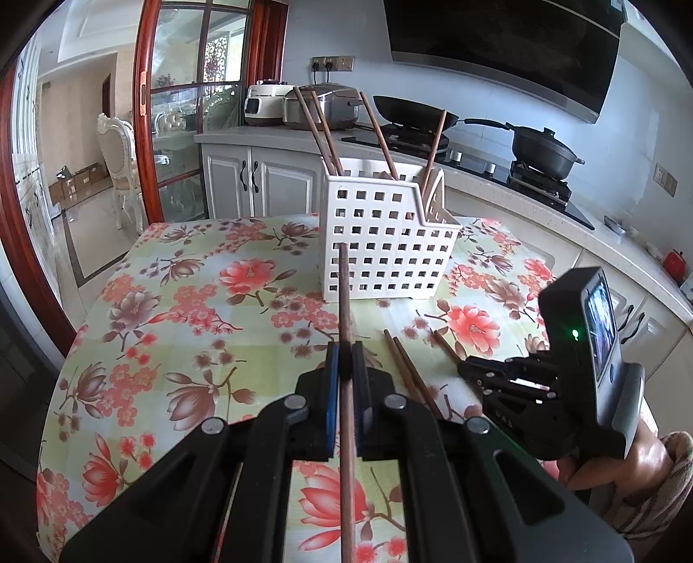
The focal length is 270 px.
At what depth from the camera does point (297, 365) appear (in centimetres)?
24.0

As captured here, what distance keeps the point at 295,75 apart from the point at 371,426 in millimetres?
1681

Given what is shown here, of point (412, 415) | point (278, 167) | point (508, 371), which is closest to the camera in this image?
point (412, 415)

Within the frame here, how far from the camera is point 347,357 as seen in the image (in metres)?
0.117

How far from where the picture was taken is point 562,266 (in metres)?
0.536

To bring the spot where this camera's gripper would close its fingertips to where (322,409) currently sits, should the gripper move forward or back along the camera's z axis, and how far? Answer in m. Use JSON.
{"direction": "back", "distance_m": 0.056}

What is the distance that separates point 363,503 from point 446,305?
254 mm

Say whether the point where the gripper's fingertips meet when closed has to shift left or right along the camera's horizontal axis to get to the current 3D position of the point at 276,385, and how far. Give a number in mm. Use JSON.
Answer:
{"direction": "left", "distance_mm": 61}

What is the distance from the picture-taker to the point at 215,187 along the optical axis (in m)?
1.103

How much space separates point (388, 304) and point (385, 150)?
17.8 cm

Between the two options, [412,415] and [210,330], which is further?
[210,330]

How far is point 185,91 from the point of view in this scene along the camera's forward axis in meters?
0.904

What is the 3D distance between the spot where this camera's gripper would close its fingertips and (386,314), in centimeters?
18.0

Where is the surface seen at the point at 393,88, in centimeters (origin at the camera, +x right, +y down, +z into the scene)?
(22.3, -91.5, 98.8)

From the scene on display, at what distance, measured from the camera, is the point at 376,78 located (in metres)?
0.995

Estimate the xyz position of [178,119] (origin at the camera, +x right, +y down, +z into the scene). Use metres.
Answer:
(-0.848, -0.842, 0.967)

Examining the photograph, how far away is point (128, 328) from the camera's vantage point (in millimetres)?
236

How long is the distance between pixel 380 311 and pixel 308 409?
240 mm

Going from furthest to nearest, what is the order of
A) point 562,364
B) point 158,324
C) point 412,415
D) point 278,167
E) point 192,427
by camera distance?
point 278,167, point 158,324, point 192,427, point 562,364, point 412,415

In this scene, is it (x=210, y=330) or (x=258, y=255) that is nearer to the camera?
(x=210, y=330)

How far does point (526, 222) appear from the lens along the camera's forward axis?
534 millimetres

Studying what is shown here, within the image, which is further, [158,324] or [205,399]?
[158,324]

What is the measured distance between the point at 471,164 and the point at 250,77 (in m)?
1.338

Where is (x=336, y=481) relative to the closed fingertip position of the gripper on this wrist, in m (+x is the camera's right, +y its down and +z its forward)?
(-0.006, 0.111, 0.028)

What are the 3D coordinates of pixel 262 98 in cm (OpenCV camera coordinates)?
(-39.3, -88.1, 100.0)

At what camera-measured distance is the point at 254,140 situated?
840 millimetres

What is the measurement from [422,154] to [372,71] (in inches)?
27.81
